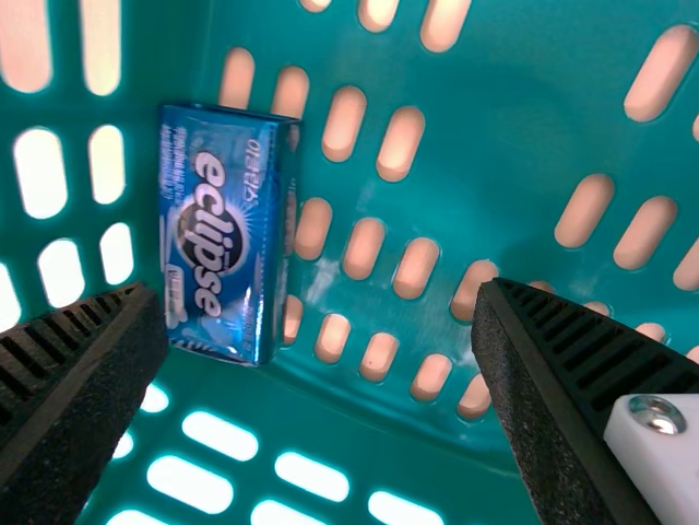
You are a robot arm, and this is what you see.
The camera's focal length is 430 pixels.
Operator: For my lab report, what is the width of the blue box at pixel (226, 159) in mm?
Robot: 40 mm
